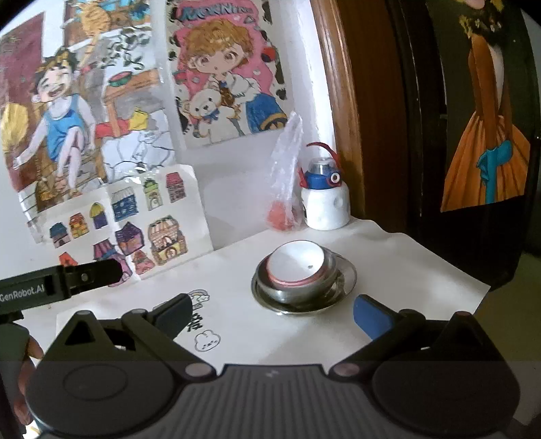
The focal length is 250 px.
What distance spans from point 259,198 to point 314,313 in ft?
1.156

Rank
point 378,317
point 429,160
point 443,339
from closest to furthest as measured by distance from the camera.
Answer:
point 443,339
point 378,317
point 429,160

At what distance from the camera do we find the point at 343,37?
1.433ft

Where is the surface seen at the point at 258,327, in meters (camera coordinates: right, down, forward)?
(-0.019, 0.162, 0.354)

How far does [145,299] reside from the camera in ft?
1.480

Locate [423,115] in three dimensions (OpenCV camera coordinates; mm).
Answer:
(434, -306, 582)

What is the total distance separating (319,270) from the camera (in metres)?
0.347

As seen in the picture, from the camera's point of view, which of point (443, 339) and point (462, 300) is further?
point (462, 300)

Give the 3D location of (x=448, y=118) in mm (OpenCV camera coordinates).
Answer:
(537, -320, 584)

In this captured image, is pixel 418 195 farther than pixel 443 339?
Yes

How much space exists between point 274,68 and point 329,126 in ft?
0.650

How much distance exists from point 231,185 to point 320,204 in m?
0.206

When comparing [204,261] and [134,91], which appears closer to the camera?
[134,91]

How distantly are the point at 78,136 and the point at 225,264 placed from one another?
417 millimetres

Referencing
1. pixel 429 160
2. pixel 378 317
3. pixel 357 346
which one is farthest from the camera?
pixel 429 160

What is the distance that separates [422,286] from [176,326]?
389 mm

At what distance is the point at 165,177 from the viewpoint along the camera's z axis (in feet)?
1.615

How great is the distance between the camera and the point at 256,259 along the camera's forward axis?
0.526m

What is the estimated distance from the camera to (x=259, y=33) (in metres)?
0.482

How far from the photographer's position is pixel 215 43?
0.450 m

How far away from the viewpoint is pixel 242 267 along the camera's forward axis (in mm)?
505

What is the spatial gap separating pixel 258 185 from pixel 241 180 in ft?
0.152

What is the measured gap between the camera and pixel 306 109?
23.93 inches
